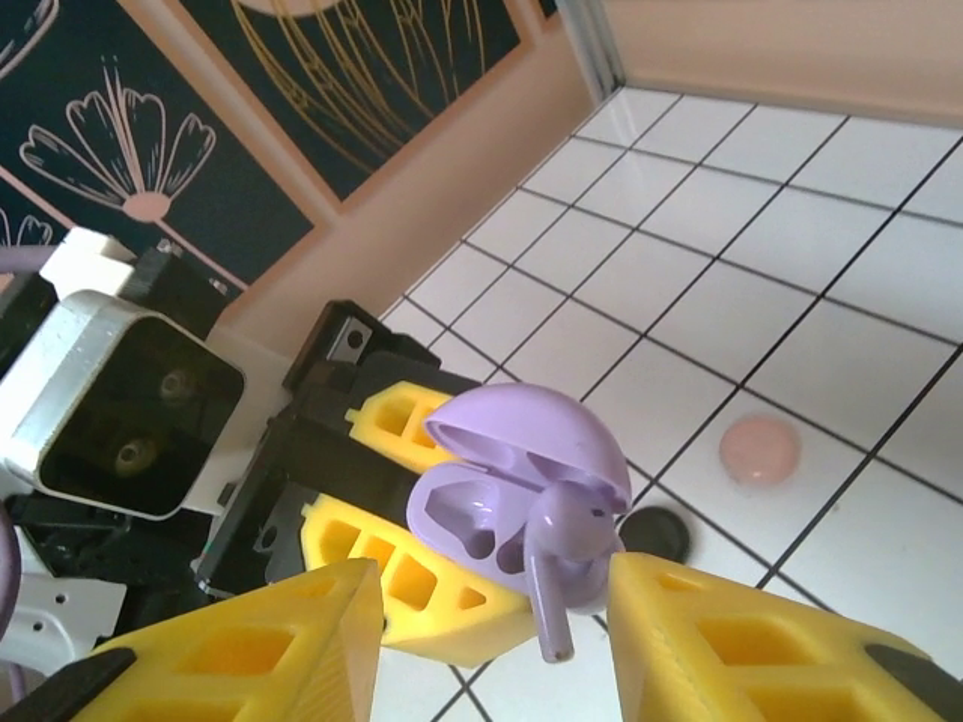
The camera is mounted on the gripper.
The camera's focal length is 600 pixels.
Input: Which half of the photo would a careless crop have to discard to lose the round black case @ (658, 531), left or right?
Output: right
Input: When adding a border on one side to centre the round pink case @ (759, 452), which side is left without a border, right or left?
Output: left
